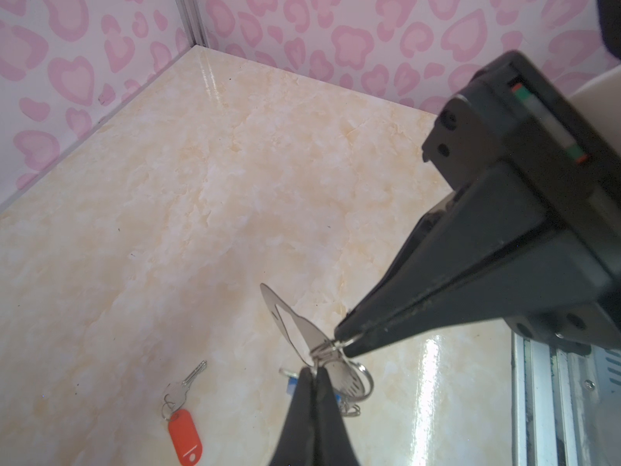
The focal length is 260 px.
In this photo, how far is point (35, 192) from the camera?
39.7cm

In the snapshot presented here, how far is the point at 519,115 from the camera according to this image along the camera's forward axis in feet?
0.268

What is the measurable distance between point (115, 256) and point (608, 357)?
631 mm

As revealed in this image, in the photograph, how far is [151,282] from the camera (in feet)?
1.104

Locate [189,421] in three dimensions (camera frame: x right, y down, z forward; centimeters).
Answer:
(-12.3, 17.9, 26.6)

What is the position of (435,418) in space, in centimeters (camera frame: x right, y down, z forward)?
(13.3, 18.5, 27.8)

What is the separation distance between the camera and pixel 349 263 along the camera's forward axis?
360mm

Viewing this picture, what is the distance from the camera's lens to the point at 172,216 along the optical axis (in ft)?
1.261

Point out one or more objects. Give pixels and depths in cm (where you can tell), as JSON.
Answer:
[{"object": "red-tagged key", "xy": [185, 423], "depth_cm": 26.5}, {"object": "keyring", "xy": [295, 328]}]

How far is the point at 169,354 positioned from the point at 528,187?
1.134 ft

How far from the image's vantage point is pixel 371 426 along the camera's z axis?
0.272m

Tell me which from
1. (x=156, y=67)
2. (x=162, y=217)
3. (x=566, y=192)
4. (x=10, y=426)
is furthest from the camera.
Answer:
(x=156, y=67)

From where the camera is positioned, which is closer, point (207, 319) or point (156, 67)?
point (207, 319)

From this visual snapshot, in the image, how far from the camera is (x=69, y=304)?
1.048ft

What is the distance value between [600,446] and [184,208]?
21.96 inches

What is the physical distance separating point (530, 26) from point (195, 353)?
0.686 m

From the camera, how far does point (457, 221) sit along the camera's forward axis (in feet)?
0.278

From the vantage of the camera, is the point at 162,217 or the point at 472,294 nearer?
the point at 472,294
